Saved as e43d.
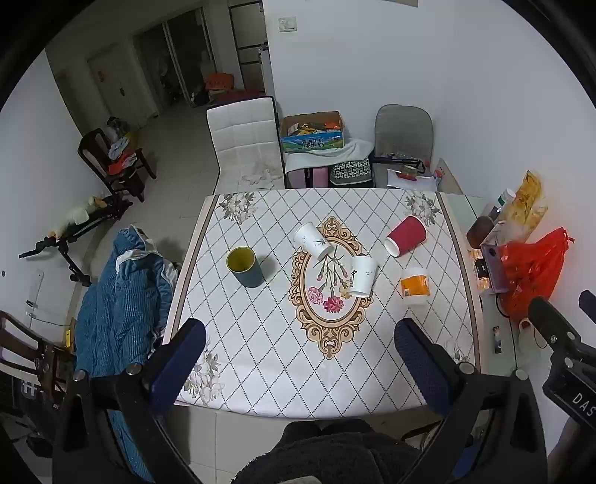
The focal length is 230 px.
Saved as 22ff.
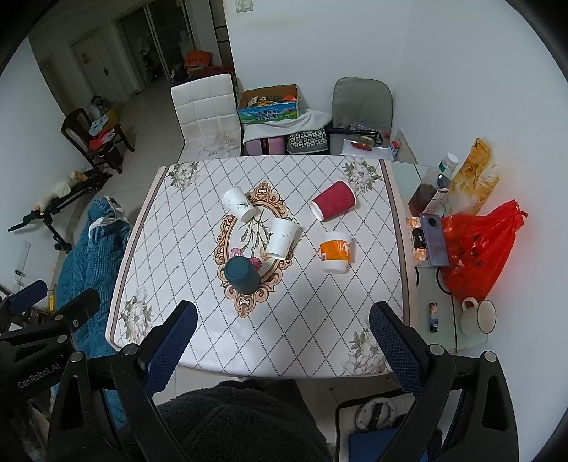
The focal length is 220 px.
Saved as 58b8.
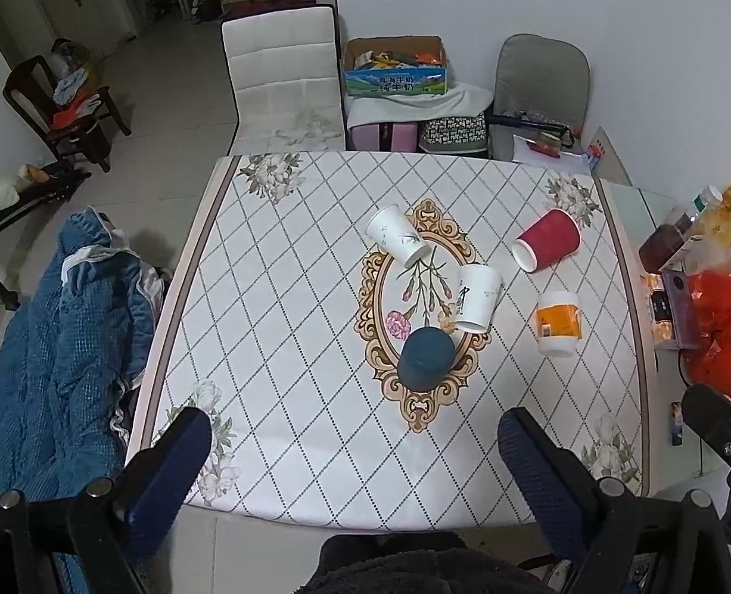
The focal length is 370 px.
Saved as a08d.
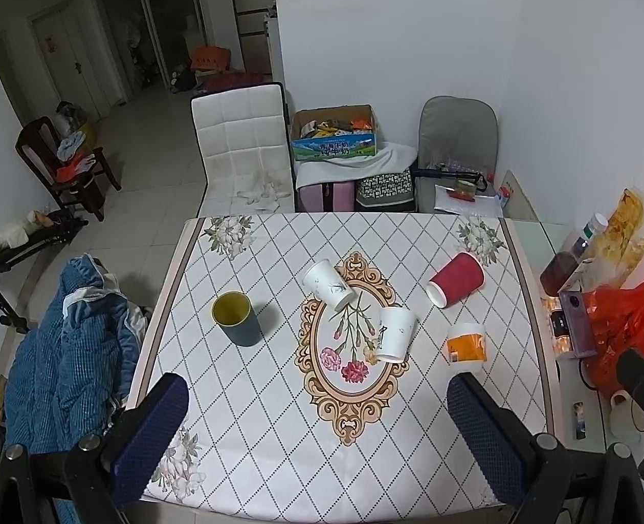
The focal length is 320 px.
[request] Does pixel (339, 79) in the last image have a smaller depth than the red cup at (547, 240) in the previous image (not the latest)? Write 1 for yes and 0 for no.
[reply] 0
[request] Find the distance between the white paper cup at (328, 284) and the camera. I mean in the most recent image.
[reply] 59.1 cm.
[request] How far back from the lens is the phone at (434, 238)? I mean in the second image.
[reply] 48.5 cm.
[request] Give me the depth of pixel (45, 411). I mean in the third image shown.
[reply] 78.0 cm.
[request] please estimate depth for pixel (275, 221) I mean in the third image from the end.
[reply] 53.8 cm.
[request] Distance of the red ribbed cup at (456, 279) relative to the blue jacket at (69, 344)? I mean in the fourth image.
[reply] 114.7 cm.
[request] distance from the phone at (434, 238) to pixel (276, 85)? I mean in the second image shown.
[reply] 118.9 cm.
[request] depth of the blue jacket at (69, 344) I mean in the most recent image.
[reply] 77.1 cm.
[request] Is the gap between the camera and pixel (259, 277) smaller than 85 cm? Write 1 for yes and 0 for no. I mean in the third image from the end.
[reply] 1
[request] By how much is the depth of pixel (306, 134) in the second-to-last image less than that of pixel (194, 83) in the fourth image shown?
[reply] 205.8 cm.
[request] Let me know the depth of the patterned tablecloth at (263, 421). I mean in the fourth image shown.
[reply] 48.9 cm.
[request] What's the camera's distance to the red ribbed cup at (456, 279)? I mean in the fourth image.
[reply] 57.5 cm.
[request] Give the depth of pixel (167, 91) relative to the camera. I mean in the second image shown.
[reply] 274.2 cm.
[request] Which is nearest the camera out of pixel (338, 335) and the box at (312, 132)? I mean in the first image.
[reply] Pixel (338, 335).
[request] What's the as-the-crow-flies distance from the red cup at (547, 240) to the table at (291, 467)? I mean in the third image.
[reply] 52.3 cm.
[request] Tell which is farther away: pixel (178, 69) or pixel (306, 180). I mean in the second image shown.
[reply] Pixel (178, 69).
